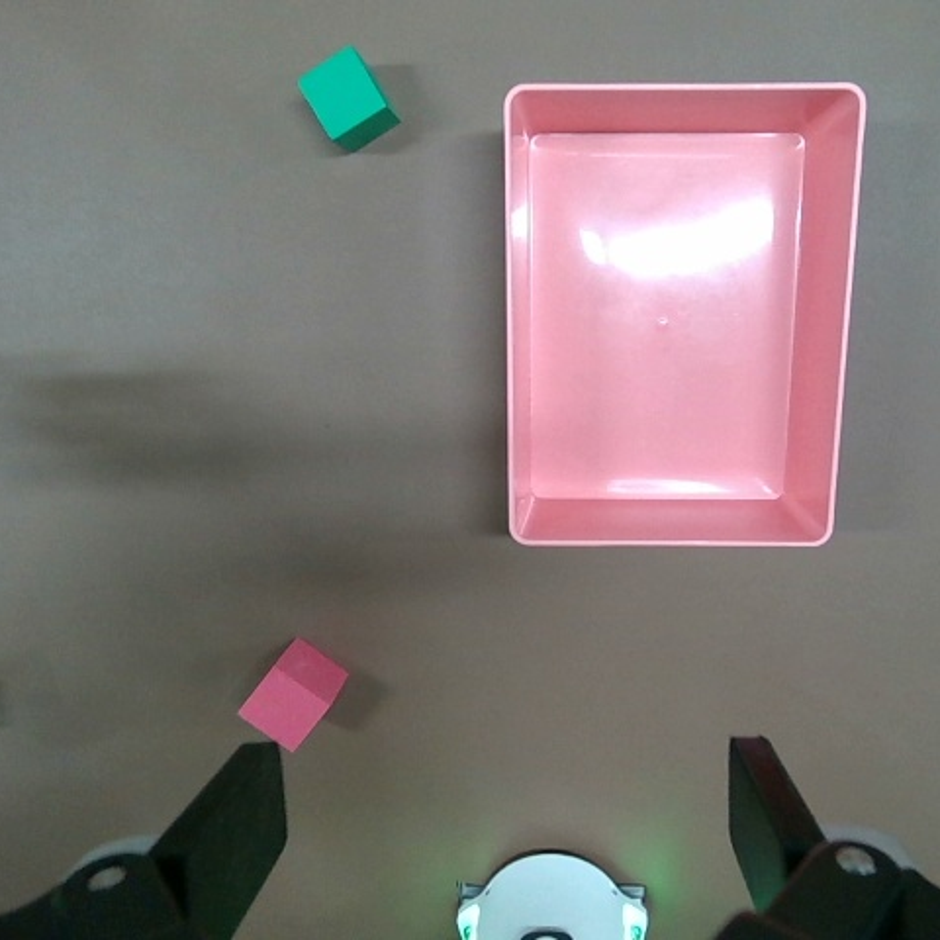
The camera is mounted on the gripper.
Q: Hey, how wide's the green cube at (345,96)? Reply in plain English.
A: Width-wise, the green cube at (345,96) comes in at 51 mm.
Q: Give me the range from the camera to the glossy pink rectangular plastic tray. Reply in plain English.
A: Along the camera's viewing axis, the glossy pink rectangular plastic tray is 609 mm out.
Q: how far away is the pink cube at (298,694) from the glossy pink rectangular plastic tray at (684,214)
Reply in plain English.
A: From the glossy pink rectangular plastic tray at (684,214) to the pink cube at (298,694) it is 516 mm.
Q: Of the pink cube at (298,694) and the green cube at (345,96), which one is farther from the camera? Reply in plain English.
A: For the green cube at (345,96) versus the pink cube at (298,694), the deeper object is the pink cube.
